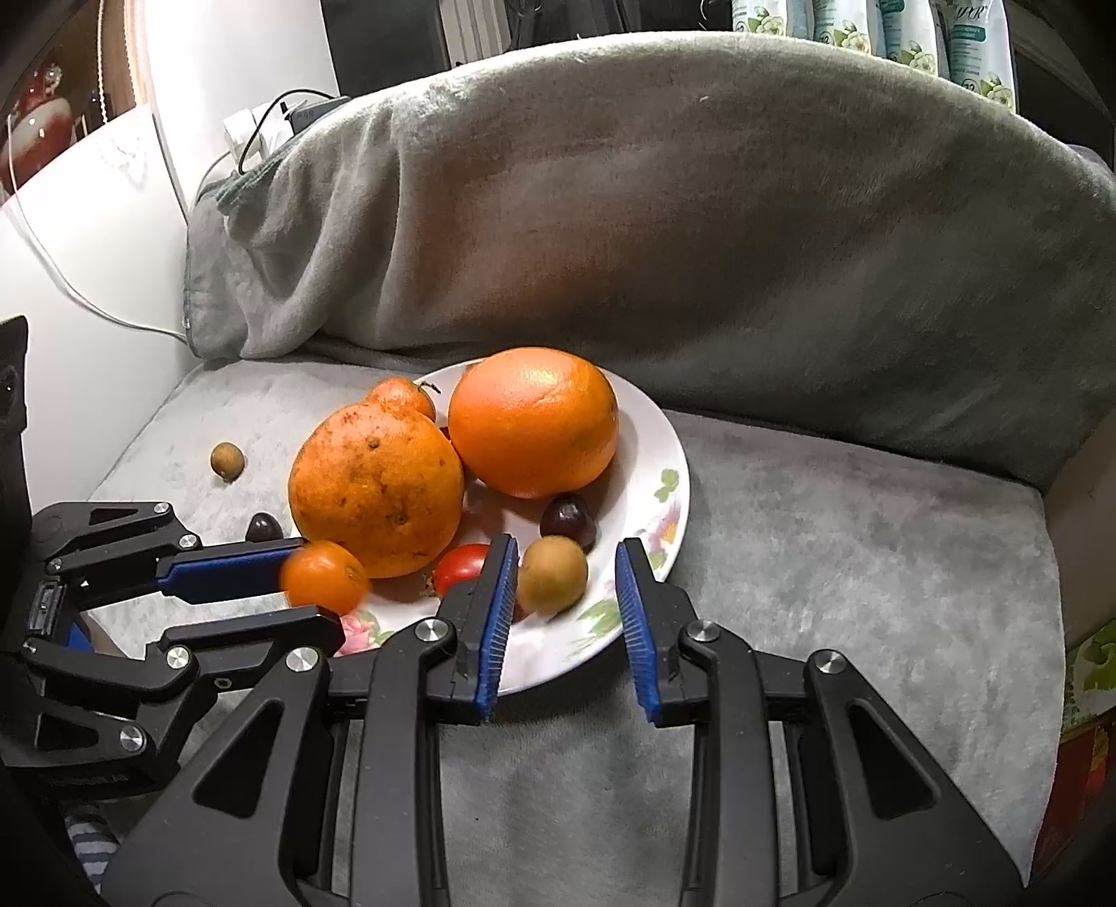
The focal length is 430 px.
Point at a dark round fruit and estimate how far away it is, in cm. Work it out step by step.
Position in the image: (567, 515)
Opposite edges: (545, 509), (597, 529)
Span in pixels = sqrt((597 - 545)^2 + (529 - 509)^2) = 56 px
Real span ≈ 2.2 cm
Distance = focal length * real span / span in pixels = 430 * 2.2 / 56 = 16.9 cm
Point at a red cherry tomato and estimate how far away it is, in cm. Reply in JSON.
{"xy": [459, 565], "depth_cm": 15.0}
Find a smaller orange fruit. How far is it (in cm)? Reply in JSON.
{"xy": [319, 574], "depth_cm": 10.5}
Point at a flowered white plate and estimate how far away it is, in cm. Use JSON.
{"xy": [641, 495], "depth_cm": 17.1}
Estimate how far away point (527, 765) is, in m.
0.12
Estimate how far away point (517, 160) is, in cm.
16.9
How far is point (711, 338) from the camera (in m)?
0.20
